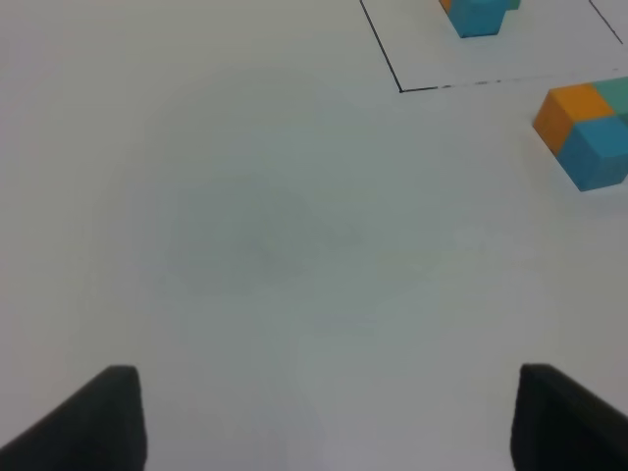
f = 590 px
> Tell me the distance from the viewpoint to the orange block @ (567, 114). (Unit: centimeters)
Approximately 47.4 centimeters.
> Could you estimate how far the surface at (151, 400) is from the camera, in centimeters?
Approximately 35.1 centimeters.
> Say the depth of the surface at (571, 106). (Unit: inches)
Approximately 18.8 inches.
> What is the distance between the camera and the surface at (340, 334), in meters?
Approximately 0.385 meters.
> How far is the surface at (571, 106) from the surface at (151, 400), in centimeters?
Approximately 38.2 centimeters.
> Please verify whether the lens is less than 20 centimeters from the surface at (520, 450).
Yes.
